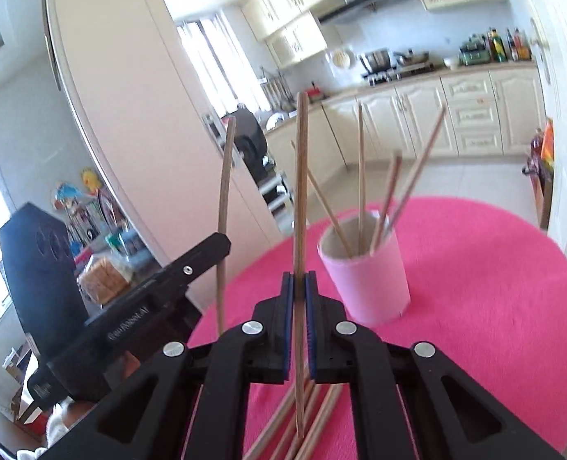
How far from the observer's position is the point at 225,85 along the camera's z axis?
236.2 cm

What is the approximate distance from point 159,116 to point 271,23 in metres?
2.56

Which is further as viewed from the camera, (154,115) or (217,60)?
(217,60)

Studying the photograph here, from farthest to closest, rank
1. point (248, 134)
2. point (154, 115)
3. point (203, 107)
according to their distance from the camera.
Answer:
point (248, 134) > point (203, 107) > point (154, 115)

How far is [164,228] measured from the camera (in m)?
0.49

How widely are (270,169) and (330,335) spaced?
41.88 inches

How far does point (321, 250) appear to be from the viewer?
246mm

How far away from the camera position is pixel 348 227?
0.27 m

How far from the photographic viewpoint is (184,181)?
19.89 inches

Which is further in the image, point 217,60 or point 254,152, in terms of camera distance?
point 217,60

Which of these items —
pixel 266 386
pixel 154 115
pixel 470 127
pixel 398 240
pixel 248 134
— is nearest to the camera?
pixel 266 386

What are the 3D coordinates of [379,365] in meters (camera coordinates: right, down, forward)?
(0.027, 0.040, 0.063)

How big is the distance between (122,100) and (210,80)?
2.31 meters

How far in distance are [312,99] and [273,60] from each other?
67.4 cm

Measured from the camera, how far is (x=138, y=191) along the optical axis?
1.460 ft

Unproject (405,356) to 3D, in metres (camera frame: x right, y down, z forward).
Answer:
(0.039, 0.043, 0.070)

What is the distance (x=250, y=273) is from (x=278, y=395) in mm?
263

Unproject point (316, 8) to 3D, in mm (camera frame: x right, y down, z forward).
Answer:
(286, -2151, 1762)

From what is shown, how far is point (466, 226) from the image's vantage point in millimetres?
302

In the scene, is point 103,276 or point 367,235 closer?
point 367,235

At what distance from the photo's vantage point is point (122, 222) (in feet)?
2.65

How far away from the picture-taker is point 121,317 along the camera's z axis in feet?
0.30

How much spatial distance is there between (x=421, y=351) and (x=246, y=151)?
3.321 ft
